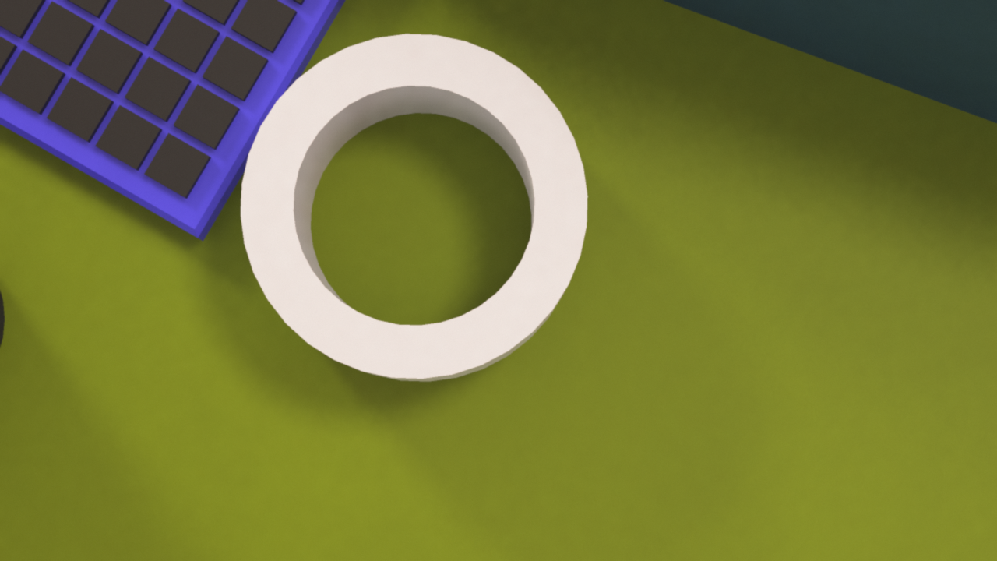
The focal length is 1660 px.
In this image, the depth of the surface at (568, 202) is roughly 52 centimeters.
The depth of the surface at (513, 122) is 52 centimeters.
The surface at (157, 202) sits 56 centimeters from the camera.
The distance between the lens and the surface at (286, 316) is 52 centimeters.
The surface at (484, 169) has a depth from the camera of 57 centimeters.
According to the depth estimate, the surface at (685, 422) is 56 centimeters from the camera.
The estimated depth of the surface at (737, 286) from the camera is 57 centimeters.
